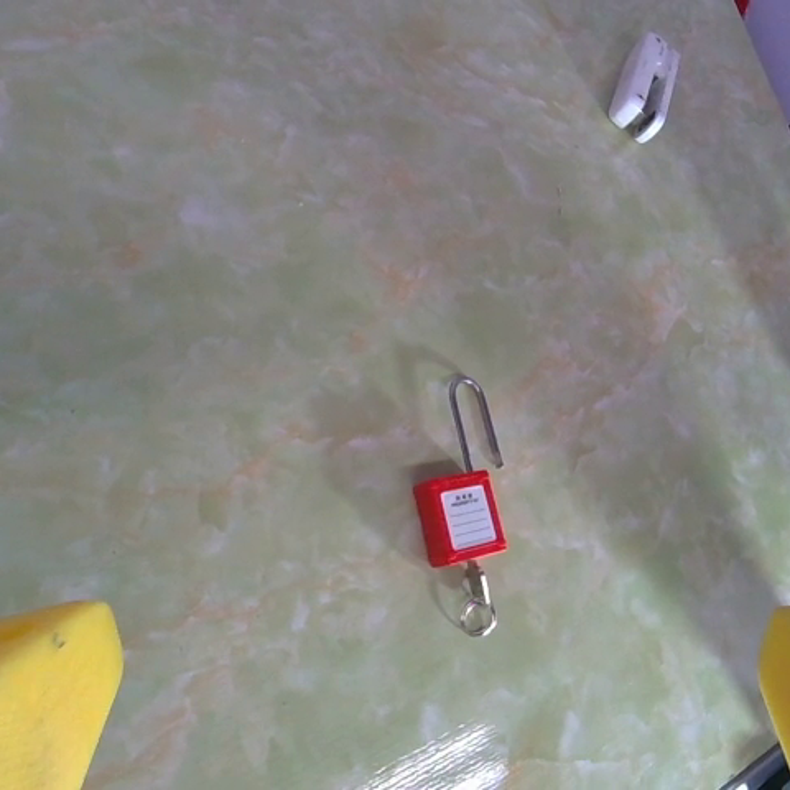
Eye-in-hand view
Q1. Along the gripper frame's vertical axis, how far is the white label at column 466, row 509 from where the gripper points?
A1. The gripper should go 5.8 in down.

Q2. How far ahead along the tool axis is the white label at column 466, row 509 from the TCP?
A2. About 7.9 in along the axis.

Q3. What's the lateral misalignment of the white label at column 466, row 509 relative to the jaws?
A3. Just about 0.5 in right.

